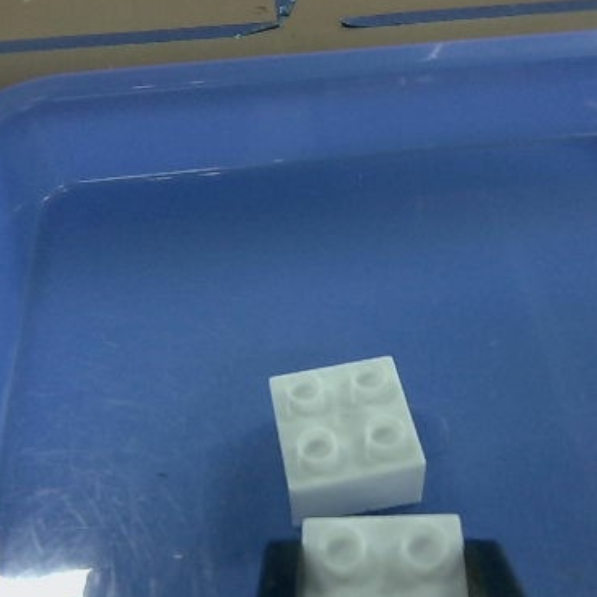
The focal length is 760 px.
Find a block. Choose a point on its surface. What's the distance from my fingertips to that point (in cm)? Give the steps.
Where the fingertips would meet: pixel (382, 588), depth ≈ 16.0 cm
Block: pixel (350, 446), depth ≈ 17.9 cm
Forward = object depth − fingertip depth = 17.9 − 16.0 = 1.9 cm
Right of the fingertips ≈ -0.6 cm
Down from the fingertips ≈ -2.7 cm
Total distance = √(forward² + right² + down²) = √(1.9² + (-0.6)² + (-2.7)²) = 3.4 cm
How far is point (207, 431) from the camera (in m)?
0.206
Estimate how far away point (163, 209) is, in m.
0.262
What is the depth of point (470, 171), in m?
0.272
